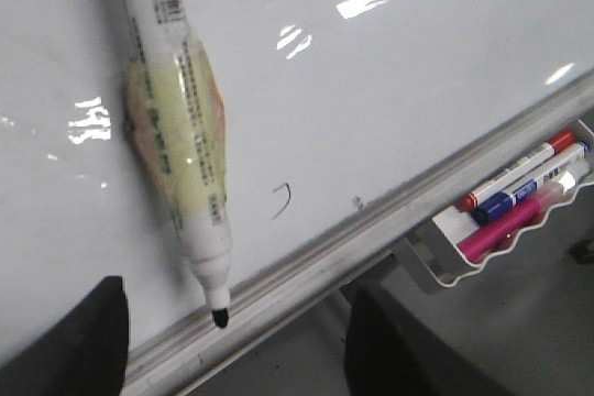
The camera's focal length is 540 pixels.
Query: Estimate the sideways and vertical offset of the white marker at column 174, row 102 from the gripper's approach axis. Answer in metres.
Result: left: 0.018 m; up: 0.034 m
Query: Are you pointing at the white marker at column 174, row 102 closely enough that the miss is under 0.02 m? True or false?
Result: false
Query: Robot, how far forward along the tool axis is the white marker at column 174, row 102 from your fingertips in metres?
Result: 0.053 m
